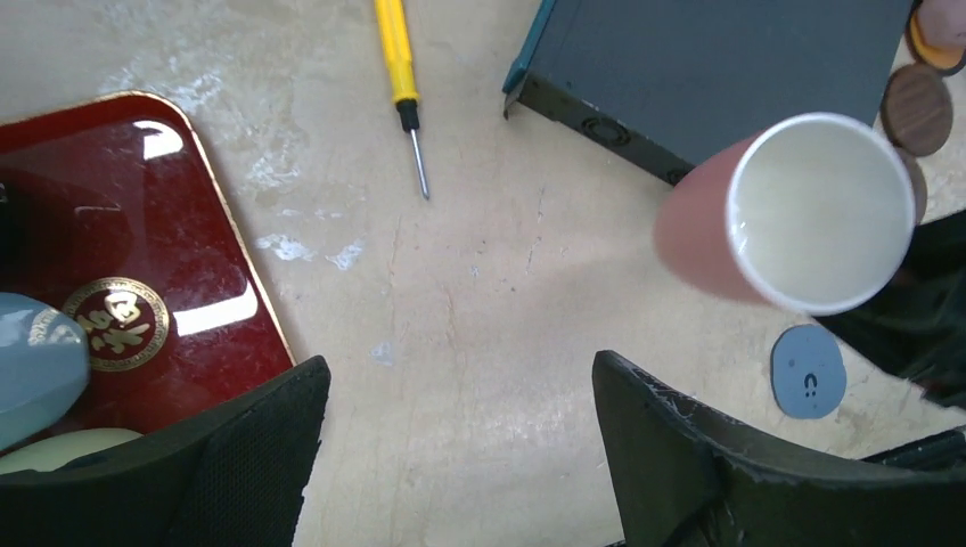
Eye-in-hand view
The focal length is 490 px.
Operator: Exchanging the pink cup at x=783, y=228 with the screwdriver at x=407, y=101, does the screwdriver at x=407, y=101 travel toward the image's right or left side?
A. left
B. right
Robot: B
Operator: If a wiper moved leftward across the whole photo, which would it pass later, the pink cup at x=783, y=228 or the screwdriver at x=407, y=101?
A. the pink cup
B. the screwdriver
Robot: B
